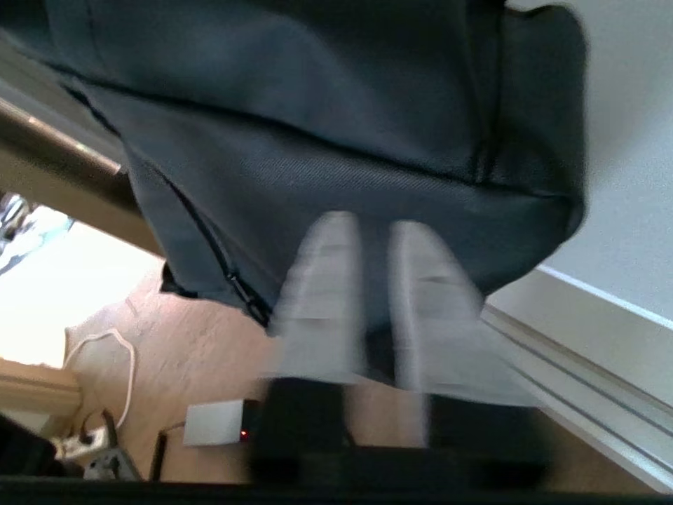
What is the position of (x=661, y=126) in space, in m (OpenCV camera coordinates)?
(0.206, -0.080, 0.284)

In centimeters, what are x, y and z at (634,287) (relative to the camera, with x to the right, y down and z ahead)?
(17.7, 2.1, 26.8)

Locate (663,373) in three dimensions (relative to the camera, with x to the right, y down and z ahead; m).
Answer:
(0.420, 0.155, 0.575)

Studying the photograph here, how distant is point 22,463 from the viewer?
50.0cm

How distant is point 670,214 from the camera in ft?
0.877

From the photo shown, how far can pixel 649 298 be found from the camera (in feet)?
0.855

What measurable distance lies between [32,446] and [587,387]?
28.06 inches

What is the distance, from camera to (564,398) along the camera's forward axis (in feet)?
2.070

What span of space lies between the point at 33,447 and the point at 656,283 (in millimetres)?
638

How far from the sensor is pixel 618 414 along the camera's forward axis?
58.9 centimetres

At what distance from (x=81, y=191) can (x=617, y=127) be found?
24.18 inches

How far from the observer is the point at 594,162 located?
30.3 cm

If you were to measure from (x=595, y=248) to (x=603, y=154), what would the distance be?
6.6cm

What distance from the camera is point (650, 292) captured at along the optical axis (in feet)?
0.859

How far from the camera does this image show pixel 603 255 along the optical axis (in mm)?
283

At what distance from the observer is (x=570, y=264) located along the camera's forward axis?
0.959 feet
